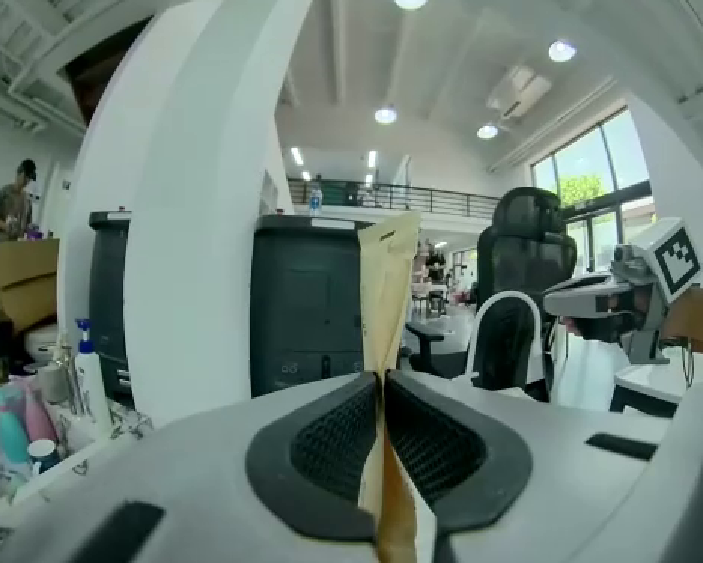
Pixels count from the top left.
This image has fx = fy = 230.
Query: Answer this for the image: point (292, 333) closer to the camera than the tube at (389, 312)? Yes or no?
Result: No.
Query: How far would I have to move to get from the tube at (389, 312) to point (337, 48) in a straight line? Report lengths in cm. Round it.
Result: Roughly 594 centimeters.
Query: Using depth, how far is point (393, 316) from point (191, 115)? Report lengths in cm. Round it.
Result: Roughly 61 centimeters.
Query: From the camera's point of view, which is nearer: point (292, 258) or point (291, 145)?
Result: Point (292, 258).
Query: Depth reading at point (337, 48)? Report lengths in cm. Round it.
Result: Roughly 343 centimeters.
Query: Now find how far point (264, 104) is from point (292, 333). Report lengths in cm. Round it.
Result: Roughly 69 centimeters.
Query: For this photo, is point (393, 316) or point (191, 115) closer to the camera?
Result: Point (393, 316).
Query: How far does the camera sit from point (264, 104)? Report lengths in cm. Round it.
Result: Roughly 52 centimeters.
